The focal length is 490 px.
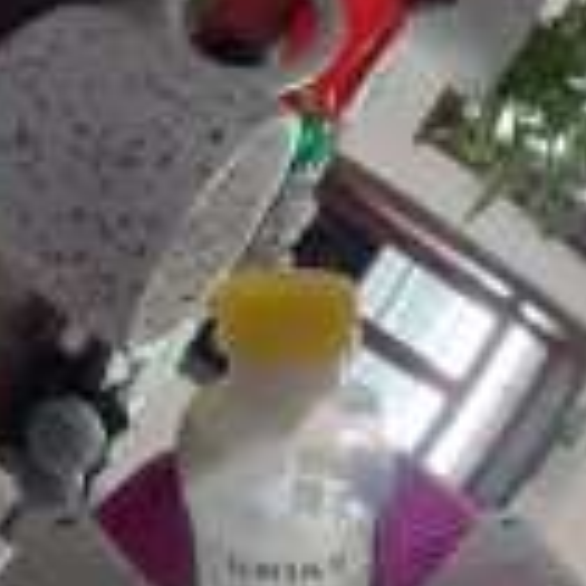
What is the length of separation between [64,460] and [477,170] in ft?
10.872

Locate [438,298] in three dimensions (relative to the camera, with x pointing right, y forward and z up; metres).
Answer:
(1.082, 3.543, -0.053)

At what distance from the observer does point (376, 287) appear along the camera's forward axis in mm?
3570

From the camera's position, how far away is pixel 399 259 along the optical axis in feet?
11.658

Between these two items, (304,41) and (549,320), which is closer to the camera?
(304,41)

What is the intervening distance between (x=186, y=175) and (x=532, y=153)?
1.575 ft

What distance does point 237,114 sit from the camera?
110mm

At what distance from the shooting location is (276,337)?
4.18 inches

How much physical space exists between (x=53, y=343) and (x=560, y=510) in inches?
147.90

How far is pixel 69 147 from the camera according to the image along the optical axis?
102 millimetres

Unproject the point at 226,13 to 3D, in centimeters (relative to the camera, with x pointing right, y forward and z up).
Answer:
(-3.3, 21.4, 13.8)

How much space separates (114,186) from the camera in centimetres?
10.1

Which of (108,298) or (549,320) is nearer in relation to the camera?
(108,298)

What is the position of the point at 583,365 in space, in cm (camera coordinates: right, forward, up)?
(212.1, 309.8, -57.4)

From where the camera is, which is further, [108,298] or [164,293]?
[164,293]

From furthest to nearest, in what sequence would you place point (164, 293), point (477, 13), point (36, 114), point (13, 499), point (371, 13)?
1. point (477, 13)
2. point (13, 499)
3. point (371, 13)
4. point (164, 293)
5. point (36, 114)

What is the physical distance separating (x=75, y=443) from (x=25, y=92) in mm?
228

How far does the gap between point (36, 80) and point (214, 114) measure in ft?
0.159

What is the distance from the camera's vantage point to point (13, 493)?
1.150 ft

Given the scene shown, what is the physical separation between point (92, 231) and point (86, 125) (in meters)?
0.025

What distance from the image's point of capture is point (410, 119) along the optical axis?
10.253ft

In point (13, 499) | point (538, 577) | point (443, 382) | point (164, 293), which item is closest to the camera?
point (538, 577)

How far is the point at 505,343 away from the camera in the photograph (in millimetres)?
3486
